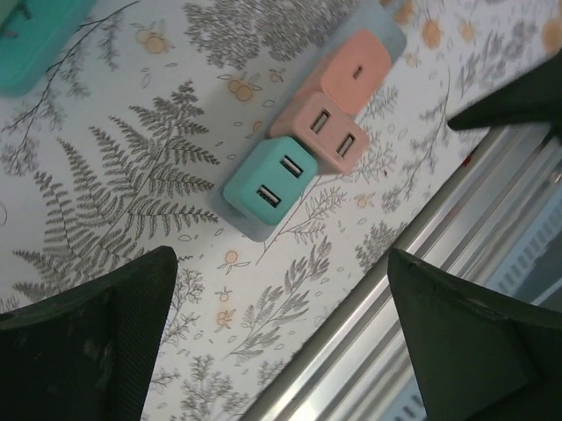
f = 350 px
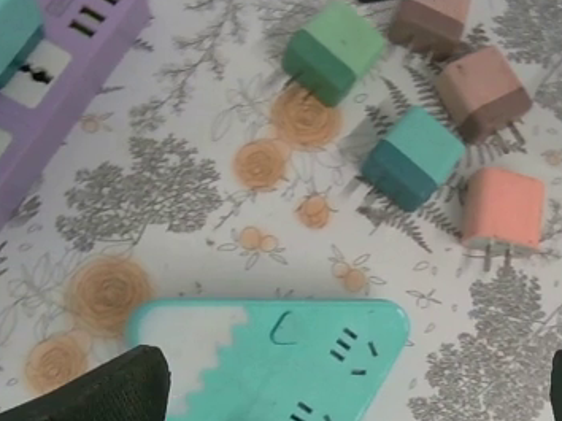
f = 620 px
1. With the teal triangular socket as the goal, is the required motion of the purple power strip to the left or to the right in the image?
Right
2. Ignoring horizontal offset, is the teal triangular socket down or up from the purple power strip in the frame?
Down
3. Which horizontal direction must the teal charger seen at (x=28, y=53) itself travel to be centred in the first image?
Right
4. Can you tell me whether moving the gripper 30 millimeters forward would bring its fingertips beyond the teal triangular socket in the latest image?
No
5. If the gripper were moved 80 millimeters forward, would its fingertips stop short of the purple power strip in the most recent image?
Yes
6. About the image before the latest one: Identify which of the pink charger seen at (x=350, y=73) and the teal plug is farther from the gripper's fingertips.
The pink charger
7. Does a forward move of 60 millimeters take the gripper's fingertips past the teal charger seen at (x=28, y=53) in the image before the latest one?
No
